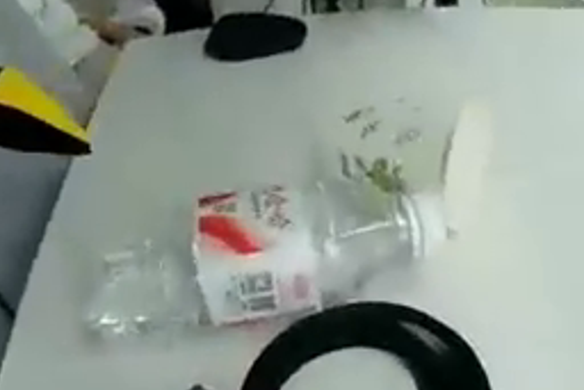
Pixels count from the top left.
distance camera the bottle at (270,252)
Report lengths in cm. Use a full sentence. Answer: Measured from the camera, the bottle at (270,252) is 19.4cm away.
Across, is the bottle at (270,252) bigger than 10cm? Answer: No.
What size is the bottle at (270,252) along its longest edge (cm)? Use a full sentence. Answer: The physical length of the bottle at (270,252) comes to roughly 16.9cm.
